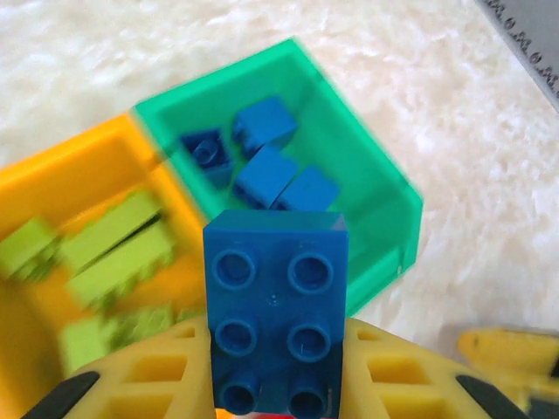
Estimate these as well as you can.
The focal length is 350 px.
Query: Tell me: the green bin @ (389, 205) or the blue brick @ (275, 297), which is nearer the camera?
1: the blue brick
2: the green bin
Result: 1: the blue brick
Query: how far away is the point at (484, 159) from the camera in this shot
1: 34cm
2: 51cm
Result: 1: 34cm
Query: Depth of the point at (109, 303) from the viewer?
1: 22cm
2: 14cm
3: 9cm
4: 34cm
Result: 1: 22cm
